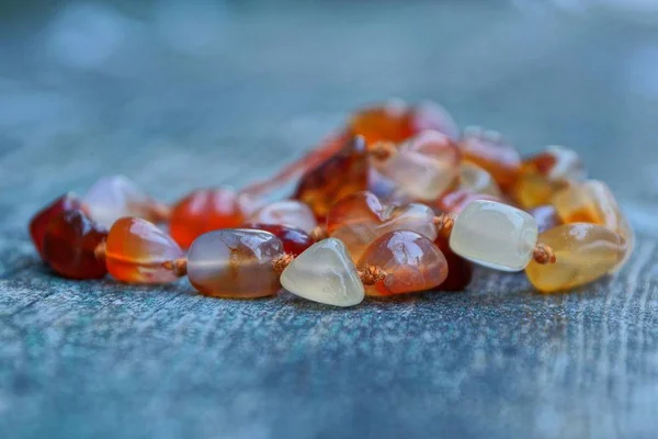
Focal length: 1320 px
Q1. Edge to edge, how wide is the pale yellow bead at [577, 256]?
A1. 0.8 cm

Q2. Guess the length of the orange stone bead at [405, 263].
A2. 1.1 cm

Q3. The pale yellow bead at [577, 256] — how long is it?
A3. 1.3 cm

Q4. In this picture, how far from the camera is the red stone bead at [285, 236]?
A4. 16.6 cm

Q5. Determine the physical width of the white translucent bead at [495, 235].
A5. 0.8 cm

